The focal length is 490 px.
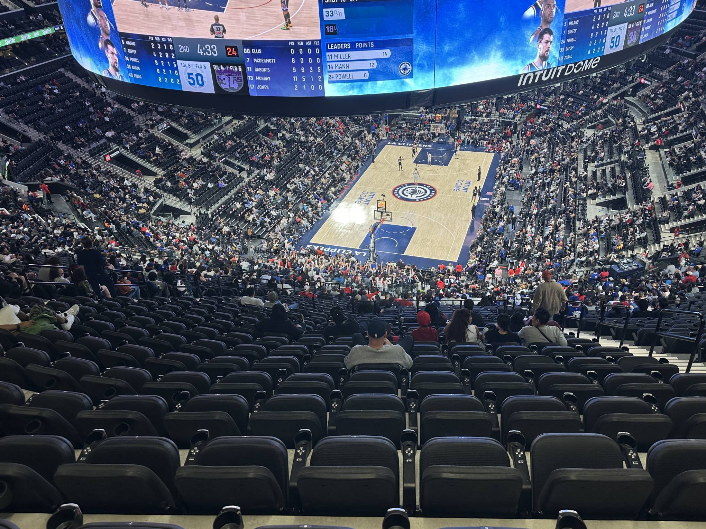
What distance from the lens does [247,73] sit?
1336cm

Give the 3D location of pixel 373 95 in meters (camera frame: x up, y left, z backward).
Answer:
(4.71, -0.57, -13.55)

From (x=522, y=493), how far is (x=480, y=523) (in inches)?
15.9

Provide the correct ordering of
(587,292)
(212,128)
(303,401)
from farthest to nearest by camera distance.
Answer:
(212,128)
(587,292)
(303,401)

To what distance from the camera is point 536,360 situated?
671 cm

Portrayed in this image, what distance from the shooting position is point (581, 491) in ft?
9.64

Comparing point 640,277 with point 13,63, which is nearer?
point 640,277

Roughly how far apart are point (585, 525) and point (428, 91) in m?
12.7

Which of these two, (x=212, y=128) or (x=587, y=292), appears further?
(x=212, y=128)

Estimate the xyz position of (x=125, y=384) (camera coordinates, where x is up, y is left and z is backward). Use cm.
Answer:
(-123, 235, -523)

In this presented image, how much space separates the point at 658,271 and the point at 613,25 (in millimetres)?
10381

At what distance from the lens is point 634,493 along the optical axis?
2.90 metres

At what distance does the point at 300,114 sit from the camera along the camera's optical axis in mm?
13989

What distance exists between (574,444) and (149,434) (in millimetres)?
3255

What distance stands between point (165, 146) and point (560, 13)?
27.3m

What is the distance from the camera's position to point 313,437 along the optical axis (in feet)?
13.7

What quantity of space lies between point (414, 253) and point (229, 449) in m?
26.0

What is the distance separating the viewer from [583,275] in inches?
873

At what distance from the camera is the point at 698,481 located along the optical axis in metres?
2.79

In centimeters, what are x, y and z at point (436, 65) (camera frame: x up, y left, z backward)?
(546, -229, -1327)

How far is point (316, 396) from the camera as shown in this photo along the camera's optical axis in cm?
466

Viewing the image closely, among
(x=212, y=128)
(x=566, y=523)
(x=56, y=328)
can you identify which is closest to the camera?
(x=566, y=523)

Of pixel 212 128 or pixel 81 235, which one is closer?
pixel 81 235
